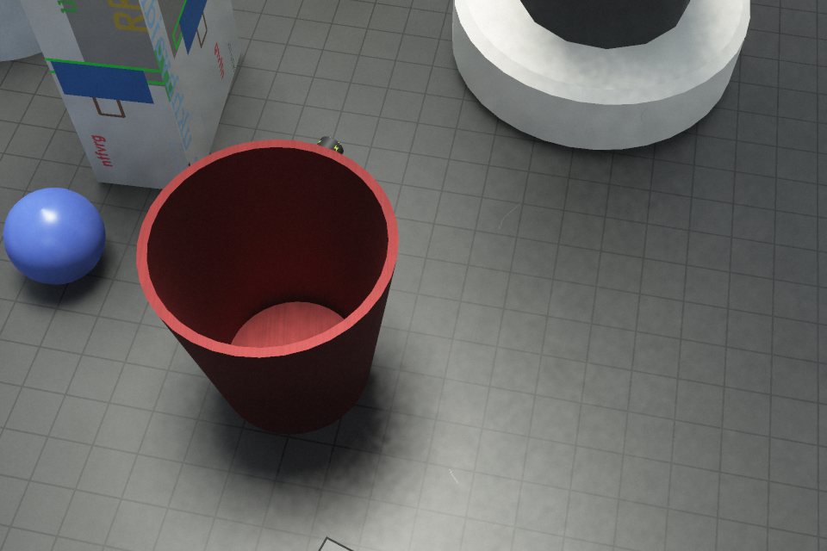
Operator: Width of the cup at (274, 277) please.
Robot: 74 millimetres
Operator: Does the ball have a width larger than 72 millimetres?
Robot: no
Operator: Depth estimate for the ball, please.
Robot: 363 millimetres
